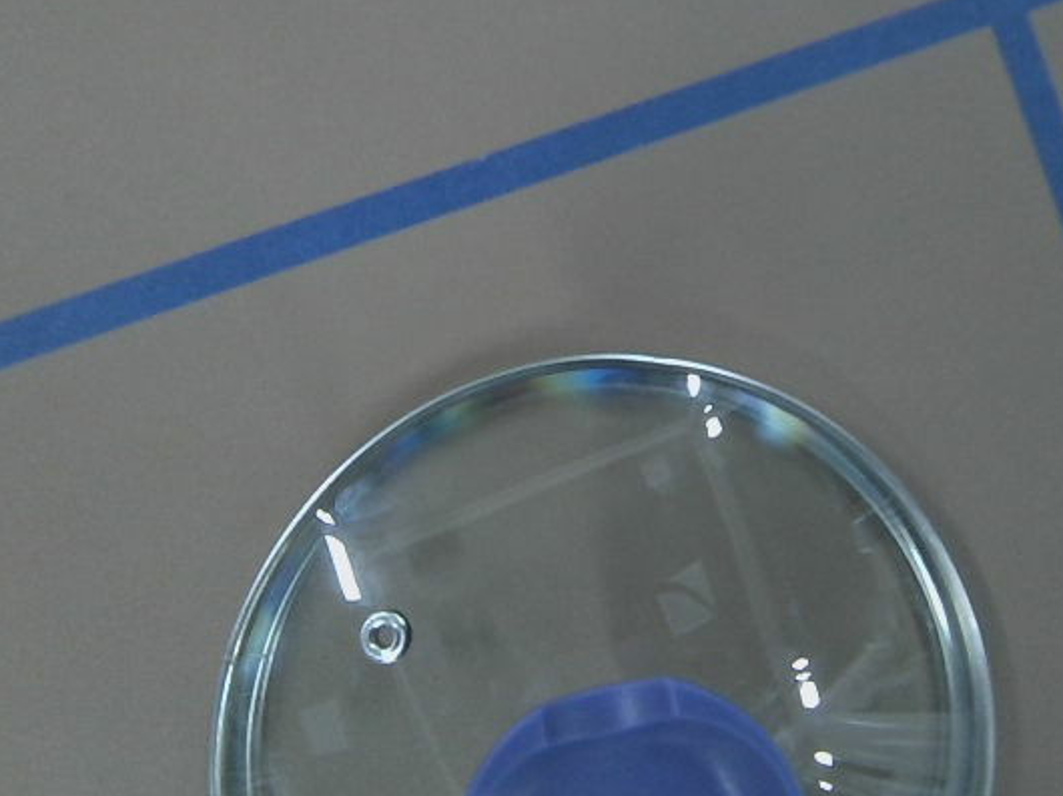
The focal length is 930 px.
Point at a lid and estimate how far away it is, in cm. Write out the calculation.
Location: (610, 542)
Endpoints: (255, 583), (959, 583)
Apparent span = 959 - 255 = 704 px
Actual span ~ 16.1 cm
Depth = focal length * actual span / apparent span = 930 * 16.1 / 704 = 21.3 cm
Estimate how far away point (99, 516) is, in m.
0.207
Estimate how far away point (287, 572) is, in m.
0.209
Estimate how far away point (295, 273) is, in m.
0.212
